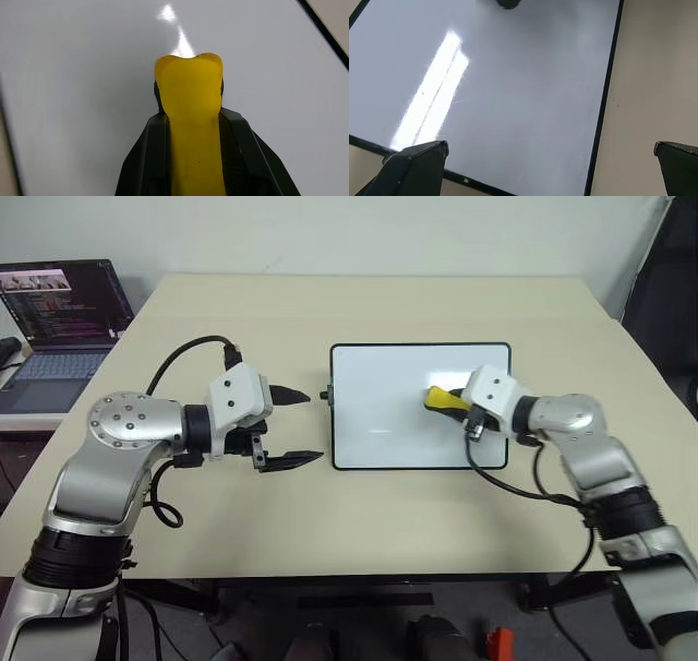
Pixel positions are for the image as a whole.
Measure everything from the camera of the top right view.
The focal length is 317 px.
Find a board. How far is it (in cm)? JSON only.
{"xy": [511, 76], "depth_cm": 19.1}
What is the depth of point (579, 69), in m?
0.214
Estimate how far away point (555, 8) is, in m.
0.225
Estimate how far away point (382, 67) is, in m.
0.159
